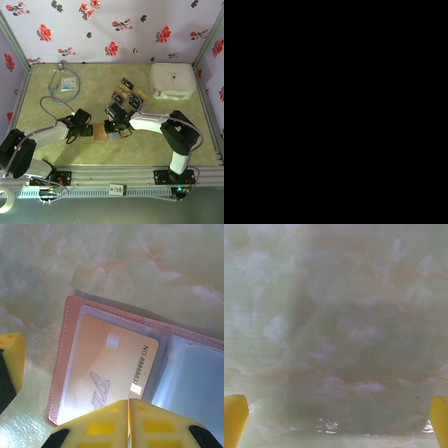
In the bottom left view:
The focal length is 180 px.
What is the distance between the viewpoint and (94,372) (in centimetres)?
13.2

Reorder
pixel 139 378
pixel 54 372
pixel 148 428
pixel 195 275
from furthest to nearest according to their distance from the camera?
pixel 54 372 → pixel 139 378 → pixel 195 275 → pixel 148 428

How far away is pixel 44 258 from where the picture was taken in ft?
0.476

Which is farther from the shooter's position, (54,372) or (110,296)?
(54,372)

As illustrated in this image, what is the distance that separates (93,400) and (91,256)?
0.336ft

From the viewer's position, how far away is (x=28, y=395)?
168 millimetres

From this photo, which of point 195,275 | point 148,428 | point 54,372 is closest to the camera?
point 148,428

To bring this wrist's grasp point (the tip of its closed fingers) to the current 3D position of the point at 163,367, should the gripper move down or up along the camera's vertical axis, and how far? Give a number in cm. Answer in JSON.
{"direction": "up", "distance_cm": 1.8}

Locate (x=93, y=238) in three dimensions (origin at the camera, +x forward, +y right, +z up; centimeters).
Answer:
(12.3, -1.3, 6.6)

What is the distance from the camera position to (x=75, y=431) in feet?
0.208

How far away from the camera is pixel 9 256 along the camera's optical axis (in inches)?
6.44

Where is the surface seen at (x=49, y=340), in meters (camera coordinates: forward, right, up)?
(0.150, -0.050, -0.004)

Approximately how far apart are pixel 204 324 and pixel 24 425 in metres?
0.179

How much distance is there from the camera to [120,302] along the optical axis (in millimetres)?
117

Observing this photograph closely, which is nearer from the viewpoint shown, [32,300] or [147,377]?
[147,377]

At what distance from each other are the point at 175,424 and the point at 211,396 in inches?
1.66

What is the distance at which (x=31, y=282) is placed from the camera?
154mm

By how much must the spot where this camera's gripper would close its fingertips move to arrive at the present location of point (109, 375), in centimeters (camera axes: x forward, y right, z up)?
(3.3, -1.0, 0.9)

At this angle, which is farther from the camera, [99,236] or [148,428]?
[99,236]

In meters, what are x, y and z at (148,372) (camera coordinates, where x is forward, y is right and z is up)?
(0.112, 0.023, -0.023)

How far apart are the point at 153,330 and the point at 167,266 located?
1.48 inches

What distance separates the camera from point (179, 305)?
100mm

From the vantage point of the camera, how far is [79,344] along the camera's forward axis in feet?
0.445

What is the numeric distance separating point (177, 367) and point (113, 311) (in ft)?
0.174

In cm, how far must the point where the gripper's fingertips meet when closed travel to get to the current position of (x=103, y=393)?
4.0

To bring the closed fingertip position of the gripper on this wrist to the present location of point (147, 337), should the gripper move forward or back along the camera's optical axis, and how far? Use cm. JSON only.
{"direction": "forward", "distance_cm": 1.8}

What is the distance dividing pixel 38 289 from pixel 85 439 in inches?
4.99
